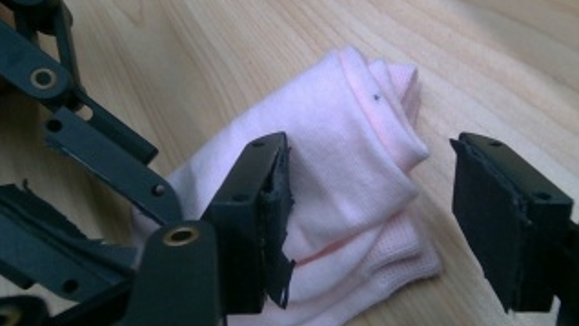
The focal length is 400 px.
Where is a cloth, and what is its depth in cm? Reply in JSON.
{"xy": [345, 108], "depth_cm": 8.9}
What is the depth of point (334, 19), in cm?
16.2
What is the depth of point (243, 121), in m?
0.10
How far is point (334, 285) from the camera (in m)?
0.10
